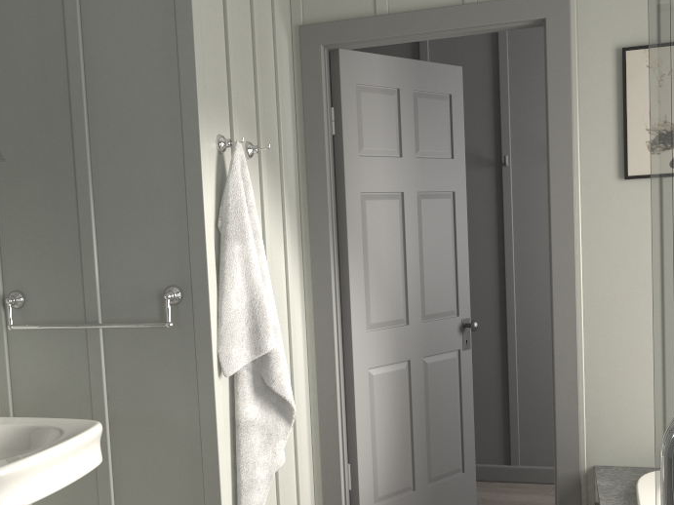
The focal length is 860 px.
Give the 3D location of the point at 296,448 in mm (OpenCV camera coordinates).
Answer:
(-157, 755, 3271)

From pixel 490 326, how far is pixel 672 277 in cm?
335

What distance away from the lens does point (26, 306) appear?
8.73ft

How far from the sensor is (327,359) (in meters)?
3.47

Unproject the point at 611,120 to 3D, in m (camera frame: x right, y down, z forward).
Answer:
(0.98, -0.47, 3.20)

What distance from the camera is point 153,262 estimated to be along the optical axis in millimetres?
2547

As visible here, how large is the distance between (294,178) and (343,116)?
1.06 feet

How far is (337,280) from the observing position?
3490 mm

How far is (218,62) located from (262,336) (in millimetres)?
858

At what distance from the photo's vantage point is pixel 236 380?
2.64 m

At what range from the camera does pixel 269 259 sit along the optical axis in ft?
9.97

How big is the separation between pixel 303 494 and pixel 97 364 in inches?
45.8

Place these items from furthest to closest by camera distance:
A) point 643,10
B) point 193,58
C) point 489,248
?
1. point 489,248
2. point 643,10
3. point 193,58

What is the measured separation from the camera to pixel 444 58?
464 cm

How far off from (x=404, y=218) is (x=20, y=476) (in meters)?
2.21

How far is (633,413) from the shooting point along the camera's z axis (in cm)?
322

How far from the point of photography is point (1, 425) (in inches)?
91.8

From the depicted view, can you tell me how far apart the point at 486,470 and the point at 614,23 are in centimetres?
245

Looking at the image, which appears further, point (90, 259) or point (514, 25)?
point (514, 25)

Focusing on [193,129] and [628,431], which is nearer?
[193,129]

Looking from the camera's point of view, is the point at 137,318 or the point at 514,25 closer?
the point at 137,318

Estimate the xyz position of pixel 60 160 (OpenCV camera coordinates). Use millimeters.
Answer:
(-845, -283, 2610)

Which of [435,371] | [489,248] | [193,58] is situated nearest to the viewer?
[193,58]
